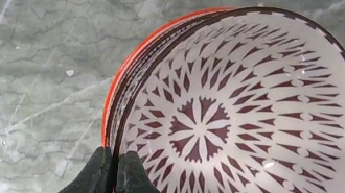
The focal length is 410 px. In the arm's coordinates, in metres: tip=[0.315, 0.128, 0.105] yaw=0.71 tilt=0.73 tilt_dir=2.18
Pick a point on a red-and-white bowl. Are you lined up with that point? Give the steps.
Red-and-white bowl: at (242, 123)
Spot straight below the gripper: (115, 110)
Gap right in the image ≈ 0.059 m
Gap up in the image ≈ 0.002 m
Image right, in the arm's axes = (cos(yaw), sin(yaw)) = (cos(0.71), sin(0.71)) = (0.758, 0.652)
Image up, in the arm's axes = (-sin(yaw), cos(yaw)) = (-0.652, 0.758)
Move = gap right × image right + gap up × image up = 0.059 × (0.758, 0.652) + 0.002 × (-0.652, 0.758) = (0.043, 0.040) m
Goal = tip + move = (0.315, 0.128) + (0.043, 0.040) = (0.358, 0.168) m
Distance to move = √(0.043² + 0.040²) = 0.059 m
Lined up (within 0.02 m)? 0.059 ≥ 0.02, so no
